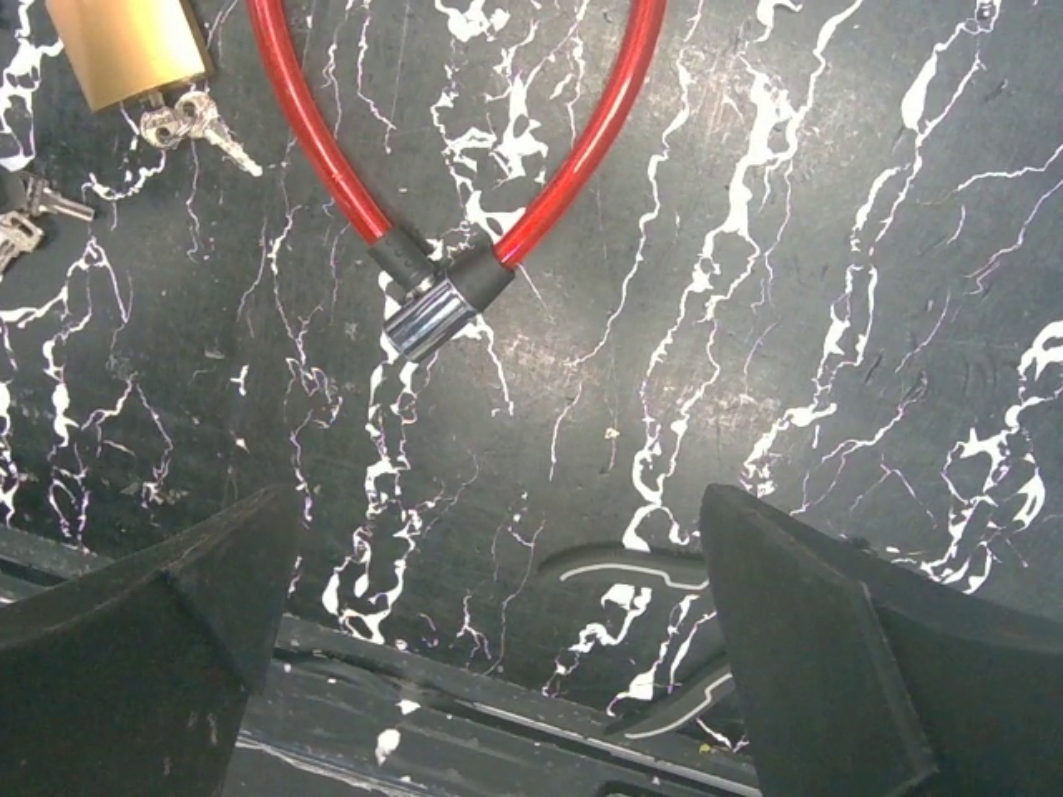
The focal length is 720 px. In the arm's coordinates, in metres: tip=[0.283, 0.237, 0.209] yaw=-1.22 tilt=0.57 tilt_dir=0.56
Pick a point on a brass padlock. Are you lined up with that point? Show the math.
Brass padlock: at (133, 45)
Spot straight below the gripper: (542, 313)
Gap right in the picture ≈ -0.167 m
Gap up in the picture ≈ 0.112 m
Picture right, in the arm's axes = (cos(yaw), sin(yaw)) = (cos(-1.22), sin(-1.22)) = (0.344, -0.939)
Picture up, in the arm's axes = (-sin(yaw), cos(yaw)) = (0.939, 0.344)
Move = gap right × picture right + gap up × picture up = -0.167 × (0.344, -0.939) + 0.112 × (0.939, 0.344) = (0.048, 0.195) m
Goal = tip + move = (0.283, 0.237) + (0.048, 0.195) = (0.331, 0.432) m
Length of the move = √(0.048² + 0.195²) = 0.201 m
Lined up (within 0.02 m)? 0.201 ≥ 0.02, so no
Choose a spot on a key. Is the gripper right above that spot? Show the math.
Key: at (22, 236)
Spot straight below the gripper: (542, 313)
Gap right in the picture ≈ -0.249 m
Gap up in the picture ≈ 0.033 m
Picture right, in the arm's axes = (cos(yaw), sin(yaw)) = (cos(-1.22), sin(-1.22)) = (0.344, -0.939)
Picture up, in the arm's axes = (-sin(yaw), cos(yaw)) = (0.939, 0.344)
Move = gap right × picture right + gap up × picture up = -0.249 × (0.344, -0.939) + 0.033 × (0.939, 0.344) = (-0.055, 0.245) m
Goal = tip + move = (0.283, 0.237) + (-0.055, 0.245) = (0.228, 0.482) m
Length of the move = √((-0.055)² + 0.245²) = 0.251 m
Lined up (within 0.02 m)? 0.251 ≥ 0.02, so no
